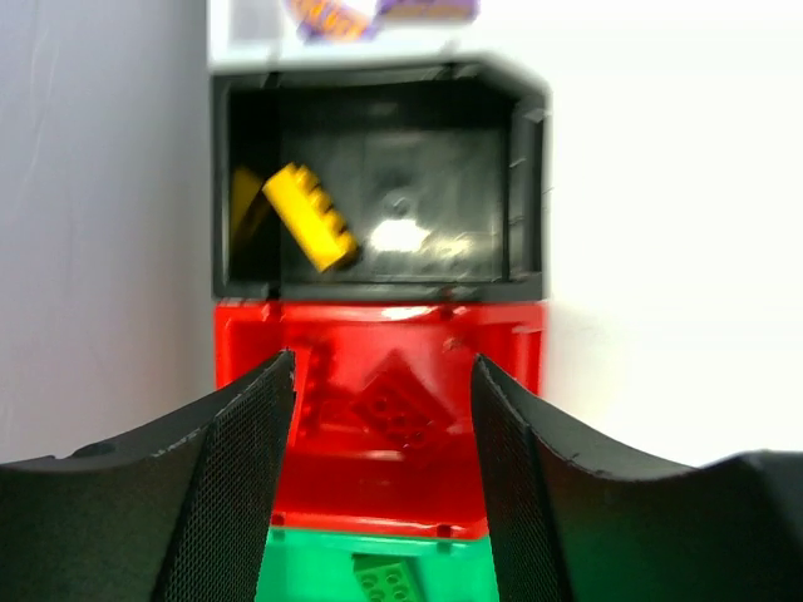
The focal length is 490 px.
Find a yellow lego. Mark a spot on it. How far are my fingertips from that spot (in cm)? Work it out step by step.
Where the fingertips would meet: pixel (380, 362), depth ≈ 14.9 cm
Yellow lego: pixel (294, 193), depth ≈ 29.5 cm
Forward = object depth − fingertip depth = 29.5 − 14.9 = 14.6 cm
Right of the fingertips ≈ -5.8 cm
Down from the fingertips ≈ -8.4 cm
Straight-line distance = √(forward² + right² + down²) = √(14.6² + (-5.8)² + (-8.4)²) = 17.8 cm
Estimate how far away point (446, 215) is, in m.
0.318
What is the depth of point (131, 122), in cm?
27.8
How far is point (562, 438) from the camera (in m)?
0.084
